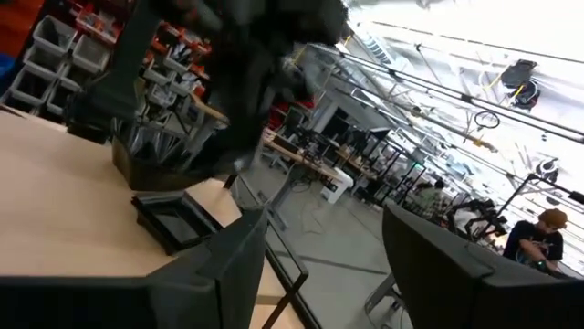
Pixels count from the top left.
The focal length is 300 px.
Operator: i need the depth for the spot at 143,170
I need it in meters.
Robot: Around 0.272m.
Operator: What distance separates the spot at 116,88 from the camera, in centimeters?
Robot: Around 46.4cm.
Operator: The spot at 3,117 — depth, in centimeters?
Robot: Around 26.5cm.
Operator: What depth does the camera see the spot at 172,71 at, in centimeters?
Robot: Around 191.2cm.
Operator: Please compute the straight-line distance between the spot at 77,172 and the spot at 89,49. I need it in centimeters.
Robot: Around 189.0cm.
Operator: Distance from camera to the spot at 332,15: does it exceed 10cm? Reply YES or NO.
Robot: YES.
